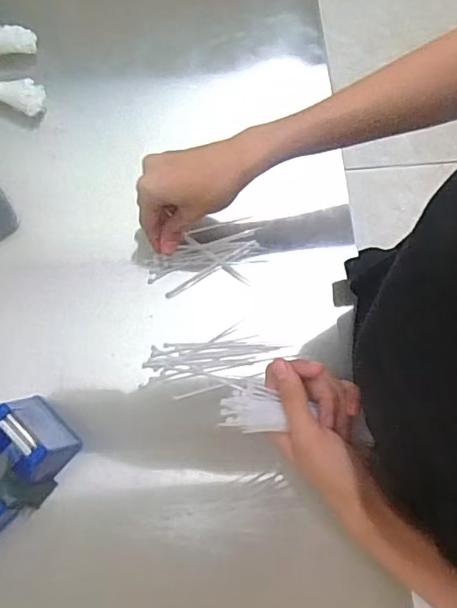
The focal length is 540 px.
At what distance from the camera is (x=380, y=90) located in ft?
1.21

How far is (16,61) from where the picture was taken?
0.54 metres

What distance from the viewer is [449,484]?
13.15 inches

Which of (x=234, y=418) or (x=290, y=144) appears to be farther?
(x=290, y=144)

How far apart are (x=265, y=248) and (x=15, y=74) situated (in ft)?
1.07

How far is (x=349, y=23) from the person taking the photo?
64.87 inches

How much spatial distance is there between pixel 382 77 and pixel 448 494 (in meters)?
0.28

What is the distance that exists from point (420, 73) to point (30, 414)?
390 millimetres

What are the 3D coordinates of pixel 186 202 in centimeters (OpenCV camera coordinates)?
(-3.2, -7.9, 41.4)

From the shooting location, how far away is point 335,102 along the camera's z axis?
0.38 metres

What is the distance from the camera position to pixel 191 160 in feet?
1.36

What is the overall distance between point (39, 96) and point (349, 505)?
45.8 centimetres

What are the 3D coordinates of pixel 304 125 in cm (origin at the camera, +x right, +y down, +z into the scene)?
(5.6, -13.0, 38.5)

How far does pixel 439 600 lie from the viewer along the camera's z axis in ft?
1.05

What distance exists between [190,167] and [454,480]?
282 millimetres

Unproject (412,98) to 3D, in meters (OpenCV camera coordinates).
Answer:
(0.126, -0.141, 0.360)

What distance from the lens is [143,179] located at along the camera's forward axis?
0.41 m

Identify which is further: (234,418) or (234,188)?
(234,188)

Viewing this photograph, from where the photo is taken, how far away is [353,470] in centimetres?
33.5
